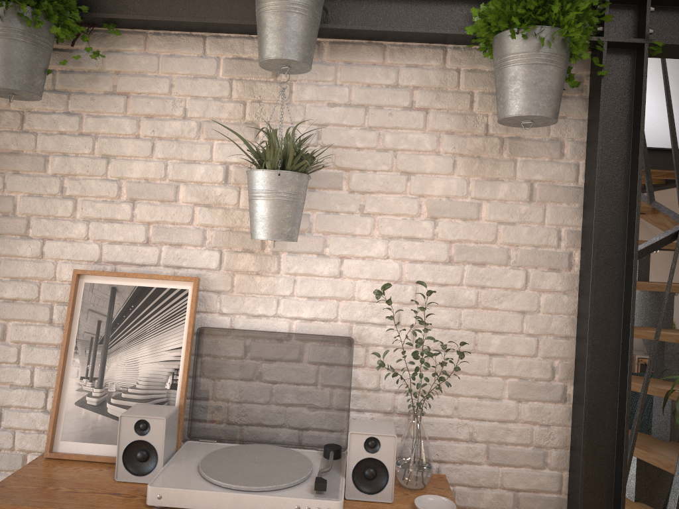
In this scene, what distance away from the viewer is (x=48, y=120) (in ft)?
6.48

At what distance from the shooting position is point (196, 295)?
6.17ft

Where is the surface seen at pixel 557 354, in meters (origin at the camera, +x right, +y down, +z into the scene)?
(0.70, 0.40, 1.89)

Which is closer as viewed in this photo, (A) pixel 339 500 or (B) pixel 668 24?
(A) pixel 339 500

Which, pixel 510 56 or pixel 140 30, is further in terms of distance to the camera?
pixel 140 30

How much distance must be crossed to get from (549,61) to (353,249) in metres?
0.81

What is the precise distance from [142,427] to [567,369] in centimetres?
132

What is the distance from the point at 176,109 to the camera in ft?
6.42

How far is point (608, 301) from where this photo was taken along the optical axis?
185cm

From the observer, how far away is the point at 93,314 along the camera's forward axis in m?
1.89

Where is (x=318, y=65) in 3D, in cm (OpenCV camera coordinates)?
(-7, -54, 194)

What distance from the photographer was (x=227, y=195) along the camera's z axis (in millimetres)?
1946

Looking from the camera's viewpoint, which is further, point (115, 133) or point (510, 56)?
point (115, 133)

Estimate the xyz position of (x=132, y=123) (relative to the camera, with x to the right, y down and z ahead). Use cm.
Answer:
(-69, -35, 196)

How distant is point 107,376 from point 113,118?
33.3 inches

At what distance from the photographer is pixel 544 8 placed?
1626 mm

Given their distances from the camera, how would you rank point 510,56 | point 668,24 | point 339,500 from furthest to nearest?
point 668,24 > point 510,56 > point 339,500

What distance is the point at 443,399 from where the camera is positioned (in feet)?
6.24

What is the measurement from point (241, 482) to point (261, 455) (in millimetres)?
198

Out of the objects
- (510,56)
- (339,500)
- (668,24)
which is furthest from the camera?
(668,24)

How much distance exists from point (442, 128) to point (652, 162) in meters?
3.04

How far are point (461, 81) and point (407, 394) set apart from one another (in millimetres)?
1014

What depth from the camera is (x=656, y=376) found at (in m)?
3.01
